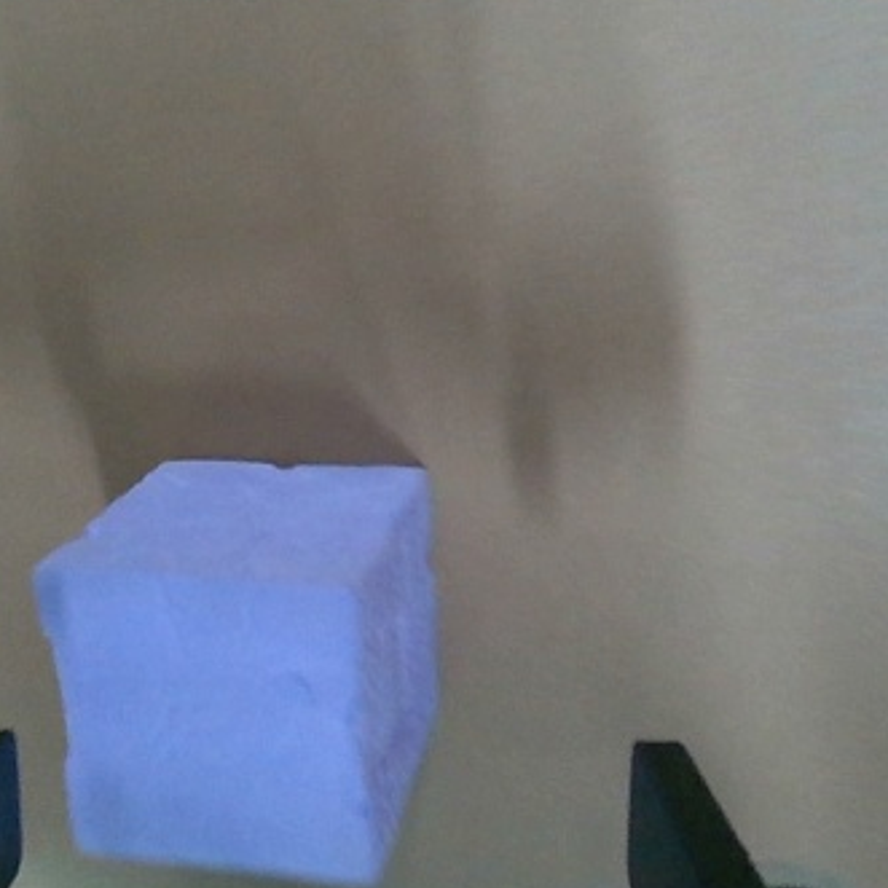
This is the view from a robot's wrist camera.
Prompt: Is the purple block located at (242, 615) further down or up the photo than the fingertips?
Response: up

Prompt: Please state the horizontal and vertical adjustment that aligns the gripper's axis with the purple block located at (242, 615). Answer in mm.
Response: left by 15 mm, up by 26 mm

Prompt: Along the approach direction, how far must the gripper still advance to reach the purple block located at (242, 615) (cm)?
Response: around 1 cm

